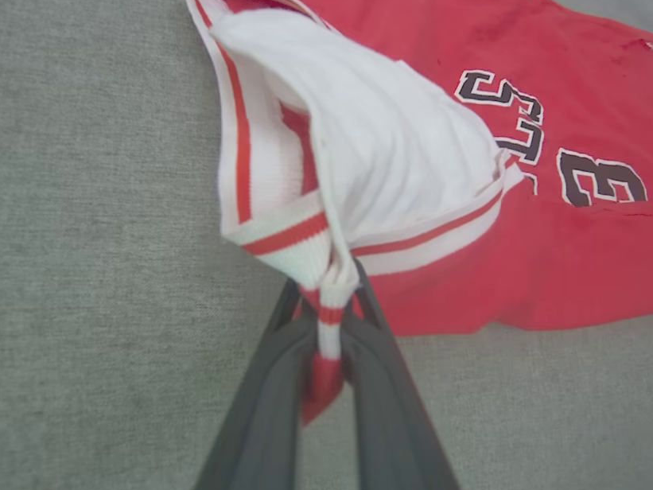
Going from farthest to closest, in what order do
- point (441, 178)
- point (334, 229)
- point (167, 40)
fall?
1. point (167, 40)
2. point (441, 178)
3. point (334, 229)

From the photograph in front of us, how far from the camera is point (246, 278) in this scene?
0.170 m

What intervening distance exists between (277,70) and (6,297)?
0.130m

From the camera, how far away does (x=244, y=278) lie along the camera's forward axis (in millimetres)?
169

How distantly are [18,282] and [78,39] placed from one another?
0.371 ft

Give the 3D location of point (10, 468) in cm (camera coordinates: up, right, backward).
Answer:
(-7.6, -10.6, -13.2)

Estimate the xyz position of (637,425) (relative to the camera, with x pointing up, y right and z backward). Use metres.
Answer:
(-0.110, 0.188, -0.222)

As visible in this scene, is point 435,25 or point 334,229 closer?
point 334,229

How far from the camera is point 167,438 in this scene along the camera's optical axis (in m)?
0.148

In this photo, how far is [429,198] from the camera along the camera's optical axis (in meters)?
0.116

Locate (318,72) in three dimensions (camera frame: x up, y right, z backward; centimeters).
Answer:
(4.4, -0.2, -9.9)

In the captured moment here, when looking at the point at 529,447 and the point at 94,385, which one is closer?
the point at 94,385

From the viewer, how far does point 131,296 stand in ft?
0.509

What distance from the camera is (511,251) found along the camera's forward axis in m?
0.190

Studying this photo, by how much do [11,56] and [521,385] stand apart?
0.286 metres

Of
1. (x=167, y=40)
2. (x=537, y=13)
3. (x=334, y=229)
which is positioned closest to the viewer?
(x=334, y=229)

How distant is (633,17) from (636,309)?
0.310 m

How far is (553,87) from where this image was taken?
26.3 centimetres

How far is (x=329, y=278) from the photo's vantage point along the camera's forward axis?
84 mm

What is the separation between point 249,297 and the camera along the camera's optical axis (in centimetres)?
16.8

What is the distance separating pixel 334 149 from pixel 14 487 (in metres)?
0.155

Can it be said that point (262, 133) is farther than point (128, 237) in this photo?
No

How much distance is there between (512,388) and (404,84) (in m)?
0.165
